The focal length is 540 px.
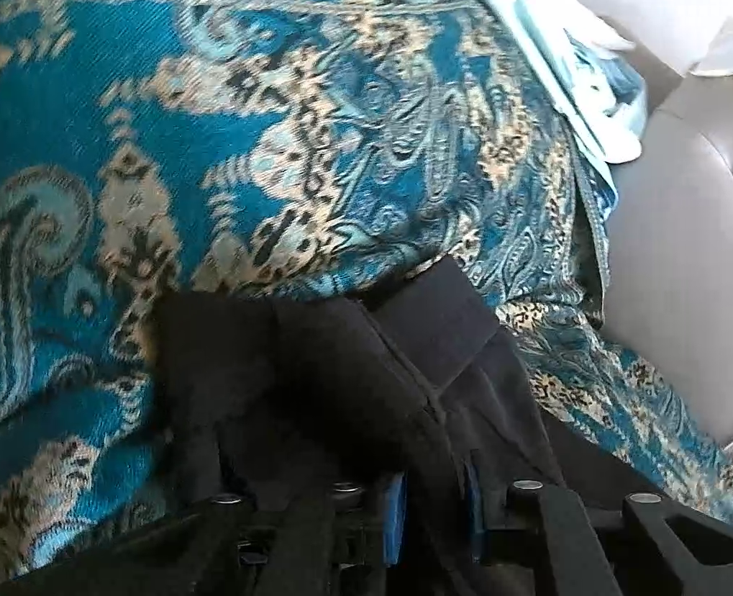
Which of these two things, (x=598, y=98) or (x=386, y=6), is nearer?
(x=386, y=6)

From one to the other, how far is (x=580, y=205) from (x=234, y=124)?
404mm

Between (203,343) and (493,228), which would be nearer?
(203,343)

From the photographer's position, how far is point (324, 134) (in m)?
0.216

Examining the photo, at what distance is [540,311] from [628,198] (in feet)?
0.681

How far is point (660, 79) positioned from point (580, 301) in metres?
0.377

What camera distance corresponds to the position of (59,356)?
0.149 m

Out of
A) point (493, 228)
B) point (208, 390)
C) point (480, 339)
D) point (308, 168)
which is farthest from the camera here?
point (493, 228)

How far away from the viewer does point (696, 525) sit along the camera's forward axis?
0.242 ft

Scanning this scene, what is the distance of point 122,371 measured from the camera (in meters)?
0.165

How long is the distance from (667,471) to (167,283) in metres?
0.367

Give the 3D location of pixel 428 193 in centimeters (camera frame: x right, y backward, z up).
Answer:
(3.2, -28.2, 5.6)

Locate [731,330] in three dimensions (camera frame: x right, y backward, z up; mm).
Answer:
(370, -457, -29)

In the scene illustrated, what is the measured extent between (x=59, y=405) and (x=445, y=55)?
0.892ft

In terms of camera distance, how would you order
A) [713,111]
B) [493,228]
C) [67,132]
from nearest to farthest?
[67,132] < [493,228] < [713,111]

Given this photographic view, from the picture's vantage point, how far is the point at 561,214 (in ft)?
1.426

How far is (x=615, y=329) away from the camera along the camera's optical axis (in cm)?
52.1

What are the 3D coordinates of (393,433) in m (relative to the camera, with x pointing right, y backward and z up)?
(0.007, -0.143, -0.037)

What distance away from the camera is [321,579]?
6.7 centimetres

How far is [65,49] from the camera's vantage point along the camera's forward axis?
131 mm

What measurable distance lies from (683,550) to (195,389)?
0.480 ft

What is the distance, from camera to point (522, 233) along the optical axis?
1.286 feet
